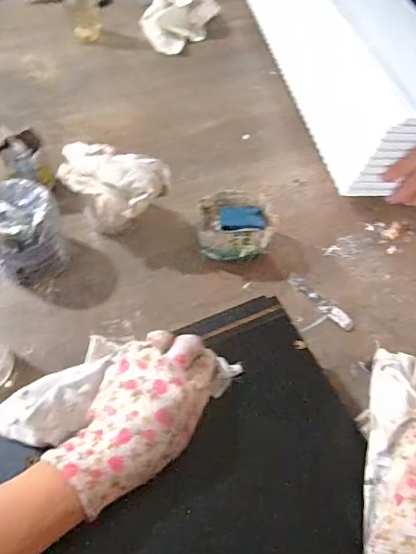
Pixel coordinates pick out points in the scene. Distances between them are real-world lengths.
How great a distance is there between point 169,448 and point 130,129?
61.7 cm

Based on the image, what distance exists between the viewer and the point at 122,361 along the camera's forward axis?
1.286ft

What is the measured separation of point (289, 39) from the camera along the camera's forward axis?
2.735ft

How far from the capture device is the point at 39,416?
1.229 feet

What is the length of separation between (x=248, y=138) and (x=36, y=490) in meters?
0.651

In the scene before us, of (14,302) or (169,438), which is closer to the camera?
(169,438)

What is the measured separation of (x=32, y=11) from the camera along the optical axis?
98.7cm

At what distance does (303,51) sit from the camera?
2.646ft

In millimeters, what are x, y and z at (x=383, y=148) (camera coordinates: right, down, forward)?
(242, -179, 627)

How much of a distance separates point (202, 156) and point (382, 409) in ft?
1.725

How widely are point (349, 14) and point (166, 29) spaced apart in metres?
0.364

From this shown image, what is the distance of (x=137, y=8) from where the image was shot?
104.0cm

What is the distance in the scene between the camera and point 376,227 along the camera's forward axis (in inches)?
27.90

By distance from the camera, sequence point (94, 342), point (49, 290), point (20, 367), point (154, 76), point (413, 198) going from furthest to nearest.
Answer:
point (154, 76) → point (413, 198) → point (49, 290) → point (20, 367) → point (94, 342)

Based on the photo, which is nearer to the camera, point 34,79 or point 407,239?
point 407,239

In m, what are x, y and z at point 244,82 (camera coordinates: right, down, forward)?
(0.074, -0.390, 0.911)

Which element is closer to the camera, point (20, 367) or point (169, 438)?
point (169, 438)

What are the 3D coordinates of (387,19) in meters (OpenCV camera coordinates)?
(0.319, -0.457, 0.795)

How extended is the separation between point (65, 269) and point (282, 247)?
0.308m

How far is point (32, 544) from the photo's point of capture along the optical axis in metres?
0.327

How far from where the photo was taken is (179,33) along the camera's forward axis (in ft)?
3.108

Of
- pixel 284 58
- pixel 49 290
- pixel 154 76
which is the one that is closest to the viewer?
pixel 49 290

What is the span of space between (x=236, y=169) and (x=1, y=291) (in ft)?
1.307
